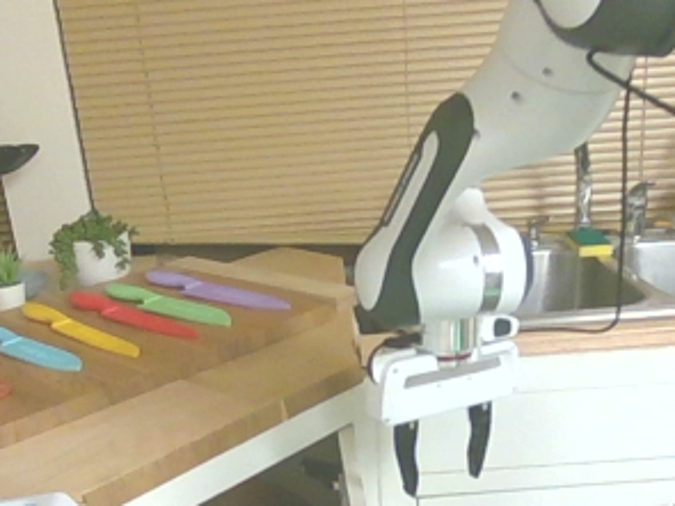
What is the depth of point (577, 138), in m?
0.738
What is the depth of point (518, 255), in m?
0.888
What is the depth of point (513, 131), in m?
0.727
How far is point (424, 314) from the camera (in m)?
0.885
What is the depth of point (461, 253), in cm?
87.4
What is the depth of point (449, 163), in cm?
75.6
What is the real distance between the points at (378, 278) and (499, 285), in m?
0.122
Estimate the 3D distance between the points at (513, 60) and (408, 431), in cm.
45.4
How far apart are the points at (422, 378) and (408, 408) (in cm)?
3.7
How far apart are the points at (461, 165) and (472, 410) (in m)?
0.395
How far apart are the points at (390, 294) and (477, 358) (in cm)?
22.7
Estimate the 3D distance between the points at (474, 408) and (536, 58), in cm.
48.4
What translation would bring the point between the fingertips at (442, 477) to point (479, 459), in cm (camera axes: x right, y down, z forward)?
4.5, -2.1, 0.8
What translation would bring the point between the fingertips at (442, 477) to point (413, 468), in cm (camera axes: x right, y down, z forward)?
-3.9, -1.5, -4.3
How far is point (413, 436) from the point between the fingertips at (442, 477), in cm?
8.6
